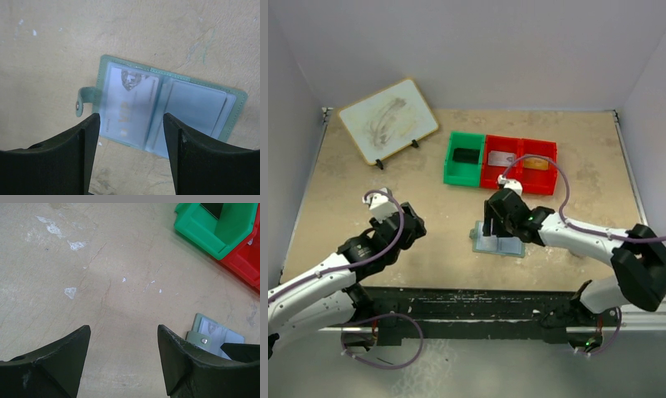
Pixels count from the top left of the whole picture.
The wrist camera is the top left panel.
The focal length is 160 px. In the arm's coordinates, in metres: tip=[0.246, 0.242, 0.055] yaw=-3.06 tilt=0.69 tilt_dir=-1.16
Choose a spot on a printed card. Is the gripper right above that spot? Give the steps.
Printed card: pixel (128, 102)
Spot straight below the gripper: (139, 106)
Error right in the picture ≈ -0.014 m
Error up in the picture ≈ 0.004 m
Picture right, in the arm's axes = (cos(yaw), sin(yaw)) = (cos(-3.06), sin(-3.06)) = (-0.997, -0.082)
Picture up, in the arm's axes = (-sin(yaw), cos(yaw)) = (0.082, -0.997)
Move = error right × picture right + error up × picture up = -0.014 × (-0.997, -0.082) + 0.004 × (0.082, -0.997) = (0.014, -0.003) m
Target = tip + move = (0.246, 0.242) + (0.014, -0.003) = (0.260, 0.239) m
Length of the move = √(0.014² + (-0.003)²) = 0.014 m
Lined up (within 0.02 m)? 0.014 < 0.02, so yes
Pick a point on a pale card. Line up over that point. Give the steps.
Pale card: pixel (195, 107)
Spot straight below the gripper: (139, 106)
Error right in the picture ≈ 0.059 m
Error up in the picture ≈ 0.004 m
Picture right, in the arm's axes = (cos(yaw), sin(yaw)) = (cos(-3.06), sin(-3.06)) = (-0.997, -0.082)
Picture up, in the arm's axes = (-sin(yaw), cos(yaw)) = (0.082, -0.997)
Move = error right × picture right + error up × picture up = 0.059 × (-0.997, -0.082) + 0.004 × (0.082, -0.997) = (-0.058, -0.009) m
Target = tip + move = (0.246, 0.242) + (-0.058, -0.009) = (0.188, 0.233) m
Length of the move = √((-0.058)² + (-0.009)²) = 0.059 m
Lined up to begin with (within 0.02 m)? 0.059 ≥ 0.02, so no
